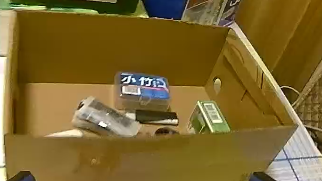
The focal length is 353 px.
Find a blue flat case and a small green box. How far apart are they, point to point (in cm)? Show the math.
Blue flat case: pixel (142, 92), depth ≈ 52.3 cm
Small green box: pixel (210, 117), depth ≈ 48.5 cm
Gap across the image ≈ 10.2 cm
Depth gap = 52.3 − 48.5 = 3.8 cm
Straight-line distance = √(gap across the image² + depth gap²) = √(10.2² + 3.8²) = 10.9 cm
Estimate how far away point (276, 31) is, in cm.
98.8
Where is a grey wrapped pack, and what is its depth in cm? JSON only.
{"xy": [105, 119], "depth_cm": 47.6}
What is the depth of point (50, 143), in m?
0.304
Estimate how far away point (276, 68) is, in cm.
110.5
